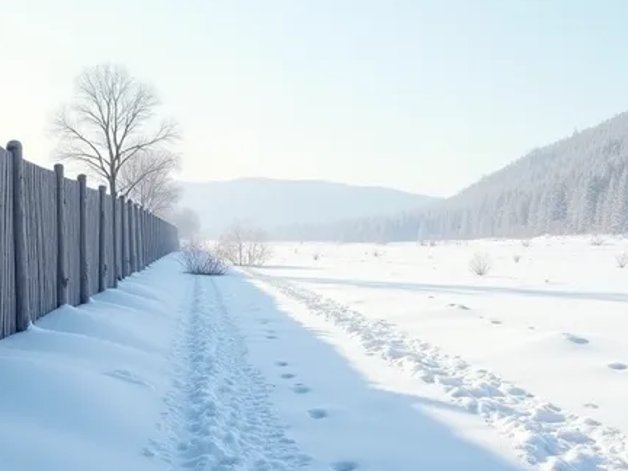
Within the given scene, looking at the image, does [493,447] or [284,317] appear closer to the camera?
[493,447]

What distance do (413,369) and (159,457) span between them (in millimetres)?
3219

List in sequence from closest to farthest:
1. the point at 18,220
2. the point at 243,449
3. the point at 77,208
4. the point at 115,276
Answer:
the point at 243,449 → the point at 18,220 → the point at 77,208 → the point at 115,276

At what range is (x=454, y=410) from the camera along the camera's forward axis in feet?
15.8

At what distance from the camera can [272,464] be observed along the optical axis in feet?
11.7

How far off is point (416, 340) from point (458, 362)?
1333 millimetres

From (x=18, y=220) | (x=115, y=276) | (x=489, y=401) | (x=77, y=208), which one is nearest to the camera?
(x=489, y=401)

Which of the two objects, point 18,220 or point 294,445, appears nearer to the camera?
point 294,445

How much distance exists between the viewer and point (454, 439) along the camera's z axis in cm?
417

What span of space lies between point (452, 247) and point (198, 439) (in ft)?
185

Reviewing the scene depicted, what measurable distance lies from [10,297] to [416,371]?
4.01m

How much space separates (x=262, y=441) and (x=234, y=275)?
1842 cm

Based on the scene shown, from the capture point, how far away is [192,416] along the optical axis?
4.44 meters

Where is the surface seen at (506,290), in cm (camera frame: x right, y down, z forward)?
(459, 132, 1566)

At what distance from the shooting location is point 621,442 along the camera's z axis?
4.13 meters

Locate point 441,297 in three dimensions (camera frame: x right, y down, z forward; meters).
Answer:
(2.63, 1.30, 13.44)

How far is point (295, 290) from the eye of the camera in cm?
1565

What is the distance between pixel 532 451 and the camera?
3926mm

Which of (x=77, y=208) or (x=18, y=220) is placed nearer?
(x=18, y=220)

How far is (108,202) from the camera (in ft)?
37.2

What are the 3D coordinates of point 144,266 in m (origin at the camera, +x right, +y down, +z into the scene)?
(-5.35, 0.99, 18.94)

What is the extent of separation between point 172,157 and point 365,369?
39.0 metres

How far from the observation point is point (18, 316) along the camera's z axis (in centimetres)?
588
